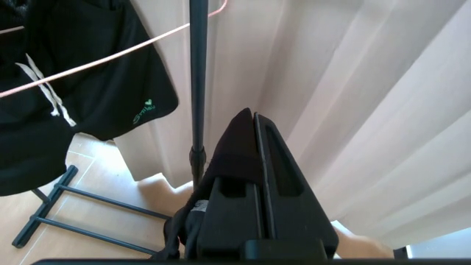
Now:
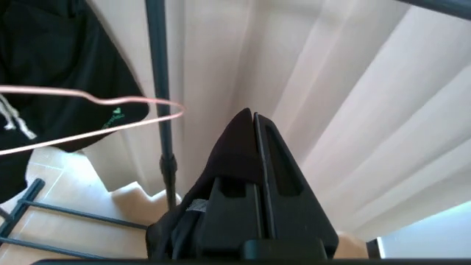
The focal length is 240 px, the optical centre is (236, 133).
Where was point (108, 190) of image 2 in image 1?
[135, 179]
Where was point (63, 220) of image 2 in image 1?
[93, 206]
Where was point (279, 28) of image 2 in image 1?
[315, 21]
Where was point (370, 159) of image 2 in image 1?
[404, 162]
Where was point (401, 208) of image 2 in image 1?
[435, 217]
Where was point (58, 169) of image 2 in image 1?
[89, 158]
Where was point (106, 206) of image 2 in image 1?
[132, 195]
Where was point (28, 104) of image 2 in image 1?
[70, 93]
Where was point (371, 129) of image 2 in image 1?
[408, 130]
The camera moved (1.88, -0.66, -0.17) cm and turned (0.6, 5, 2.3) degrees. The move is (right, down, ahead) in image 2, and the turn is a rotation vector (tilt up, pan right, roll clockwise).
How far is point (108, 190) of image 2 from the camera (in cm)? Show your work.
Match in image 1: (135, 179)
Lens distortion: small
With the camera's turn undone = (135, 179) rotated by (-0.6, -5, -2.3) degrees = (111, 188)
Shift in x = 111 - 108 = 3 px, too small to triangulate
Estimated depth ≈ 120.0 cm
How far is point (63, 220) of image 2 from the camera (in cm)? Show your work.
Match in image 1: (93, 206)
Lens distortion: small
With the camera's turn undone = (93, 206) rotated by (-0.6, -5, -2.3) degrees = (66, 220)
Shift in x = 66 - 63 = 3 px, too small to triangulate
Estimated depth ≈ 113.9 cm
